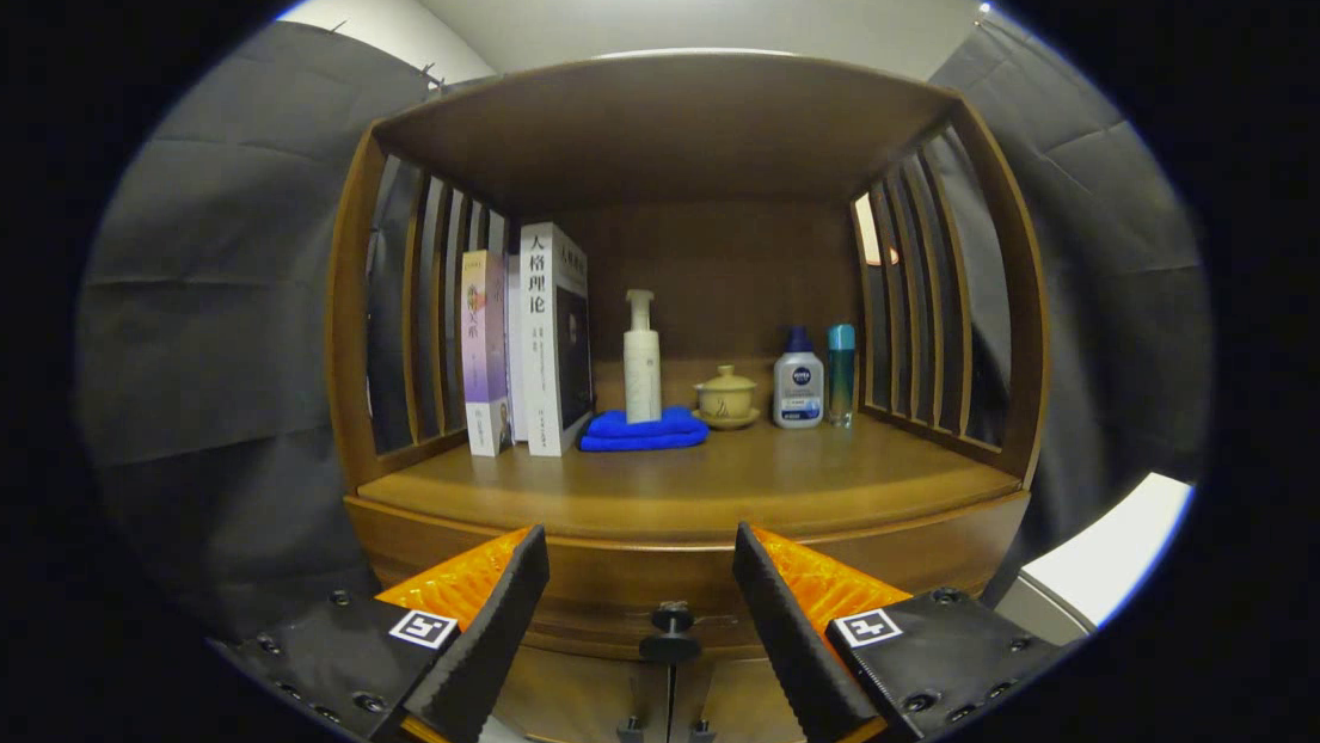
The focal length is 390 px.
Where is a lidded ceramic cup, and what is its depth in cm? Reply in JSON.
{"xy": [726, 395], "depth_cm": 45.5}
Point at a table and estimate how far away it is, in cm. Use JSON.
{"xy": [699, 487], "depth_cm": 28.6}
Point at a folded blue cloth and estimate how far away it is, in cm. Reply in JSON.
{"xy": [643, 430], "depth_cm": 40.0}
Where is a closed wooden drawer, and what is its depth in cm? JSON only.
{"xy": [639, 577], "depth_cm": 20.4}
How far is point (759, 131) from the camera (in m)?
0.312
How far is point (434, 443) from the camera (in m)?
0.361
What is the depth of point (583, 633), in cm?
20.8
